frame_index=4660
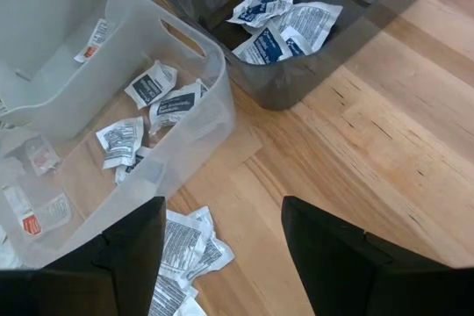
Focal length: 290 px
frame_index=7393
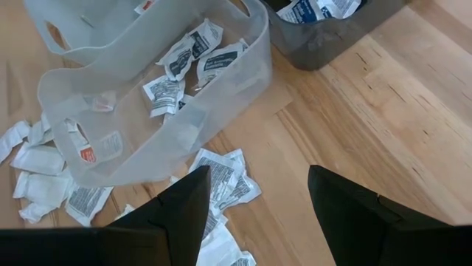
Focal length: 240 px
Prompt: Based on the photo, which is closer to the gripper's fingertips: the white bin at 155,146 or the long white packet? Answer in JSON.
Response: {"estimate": "white bin"}

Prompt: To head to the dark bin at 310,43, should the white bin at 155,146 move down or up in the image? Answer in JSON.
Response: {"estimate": "up"}

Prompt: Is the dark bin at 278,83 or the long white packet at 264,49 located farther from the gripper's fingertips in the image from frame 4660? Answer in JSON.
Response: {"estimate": "long white packet"}

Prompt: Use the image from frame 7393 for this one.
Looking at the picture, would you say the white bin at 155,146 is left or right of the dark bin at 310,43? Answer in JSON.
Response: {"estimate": "left"}

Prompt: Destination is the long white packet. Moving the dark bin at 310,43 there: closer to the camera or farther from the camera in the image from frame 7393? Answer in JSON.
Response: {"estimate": "farther"}

